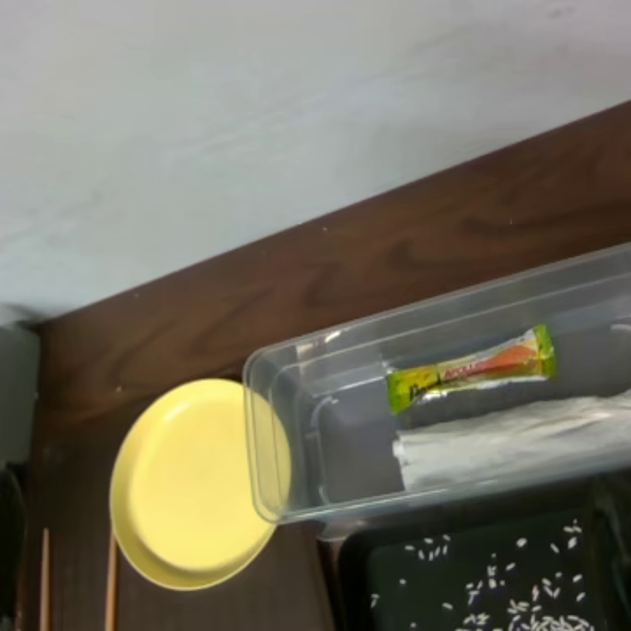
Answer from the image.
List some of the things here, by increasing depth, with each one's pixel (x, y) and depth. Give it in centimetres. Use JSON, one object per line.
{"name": "yellow snack wrapper", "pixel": [530, 356], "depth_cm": 44.5}
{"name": "yellow plate", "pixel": [184, 516], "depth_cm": 52.0}

